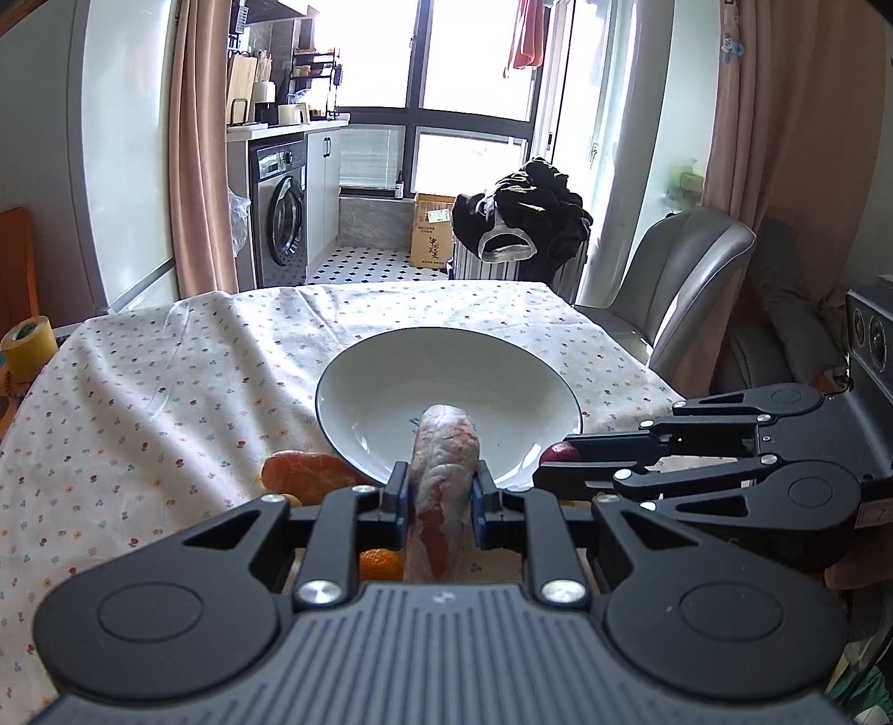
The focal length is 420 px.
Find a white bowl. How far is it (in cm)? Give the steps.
Position in the image: (373, 394)
Opposite edges: (315, 400), (580, 413)
Span in pixels = √((580 − 315)² + (413 − 400)²) = 265 px
Actual span ≈ 20.5 cm
Distance = focal length × actual span / span in pixels = 420 × 20.5 / 265 = 32.5 cm
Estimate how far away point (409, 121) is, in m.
2.397
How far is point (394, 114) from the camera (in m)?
2.374
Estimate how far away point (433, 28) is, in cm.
199.6
